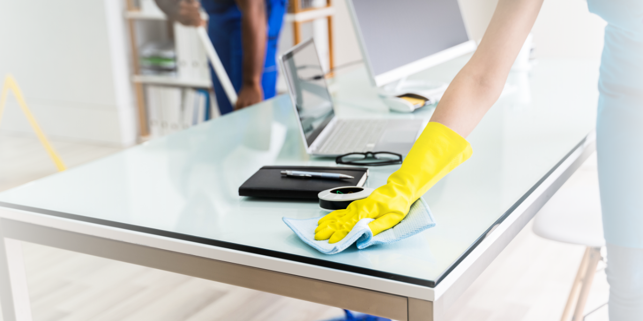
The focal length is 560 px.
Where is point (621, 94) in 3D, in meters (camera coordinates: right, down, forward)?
(0.56, -0.12, 1.05)

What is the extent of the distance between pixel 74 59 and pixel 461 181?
357cm

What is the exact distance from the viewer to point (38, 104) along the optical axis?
13.6ft

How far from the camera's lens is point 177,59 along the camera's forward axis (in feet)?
12.2

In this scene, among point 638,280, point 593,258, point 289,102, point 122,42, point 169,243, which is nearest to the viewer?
point 169,243

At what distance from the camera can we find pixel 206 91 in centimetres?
368

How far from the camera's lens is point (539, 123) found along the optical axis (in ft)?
4.62

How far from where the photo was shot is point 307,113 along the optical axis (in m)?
1.32

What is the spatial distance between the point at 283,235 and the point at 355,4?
3.07ft

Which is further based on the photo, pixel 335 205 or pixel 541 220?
pixel 541 220

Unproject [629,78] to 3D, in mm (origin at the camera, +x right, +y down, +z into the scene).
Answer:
(568, -150, 1039)

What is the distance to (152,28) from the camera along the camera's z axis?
3.98 meters

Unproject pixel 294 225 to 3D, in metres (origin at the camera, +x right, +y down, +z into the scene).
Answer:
(-0.04, 0.10, 0.85)

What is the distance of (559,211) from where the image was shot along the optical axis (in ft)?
4.74

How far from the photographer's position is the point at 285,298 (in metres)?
1.96

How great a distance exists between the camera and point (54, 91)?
4.08m

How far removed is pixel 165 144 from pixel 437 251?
85cm

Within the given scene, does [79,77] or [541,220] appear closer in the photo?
[541,220]

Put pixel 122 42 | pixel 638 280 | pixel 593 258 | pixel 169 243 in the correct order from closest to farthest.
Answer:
pixel 169 243 → pixel 638 280 → pixel 593 258 → pixel 122 42

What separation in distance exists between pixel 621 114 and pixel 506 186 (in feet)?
0.85

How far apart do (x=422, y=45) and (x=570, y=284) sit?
1.00 m

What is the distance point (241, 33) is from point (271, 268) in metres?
2.09

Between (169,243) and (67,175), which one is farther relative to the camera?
(67,175)
